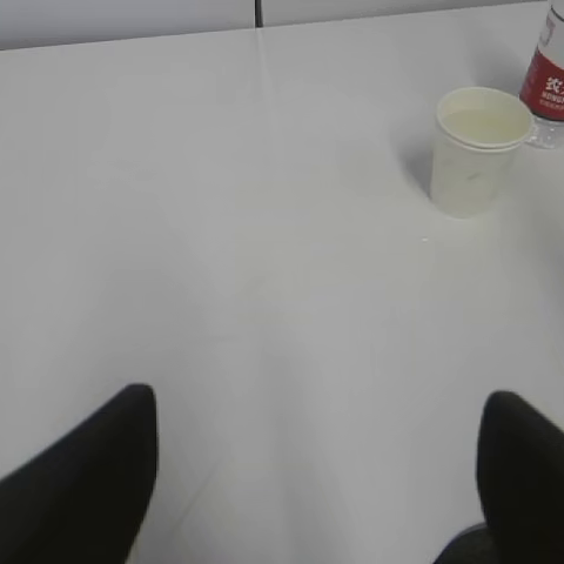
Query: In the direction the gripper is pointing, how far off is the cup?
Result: 0.348m.
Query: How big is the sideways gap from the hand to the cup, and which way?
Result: 0.125m to the right.
